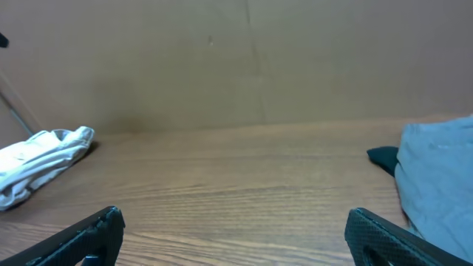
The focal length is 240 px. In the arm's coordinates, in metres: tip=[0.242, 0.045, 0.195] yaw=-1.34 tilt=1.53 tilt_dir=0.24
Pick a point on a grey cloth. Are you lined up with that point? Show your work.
Grey cloth: pixel (434, 168)
Spot straight below the gripper: below the image
Error right in the image ~ 0.255 m
Error up in the image ~ 0.209 m
Image right, in the arm's axes = (cos(yaw), sin(yaw)) = (cos(-1.34), sin(-1.34)) = (0.229, -0.973)
Image up, in the arm's axes = (-sin(yaw), cos(yaw)) = (0.973, 0.229)
Move = error right * image right + error up * image up = 0.255 * (0.229, -0.973) + 0.209 * (0.973, 0.229) = (0.262, -0.200) m
Target = tip + move = (0.242, 0.045) + (0.262, -0.200) = (0.504, -0.155) m
Length of the move = sqrt(0.262**2 + (-0.200)**2) = 0.330 m
Lined up (within 0.02 m)? 0.330 >= 0.02, so no
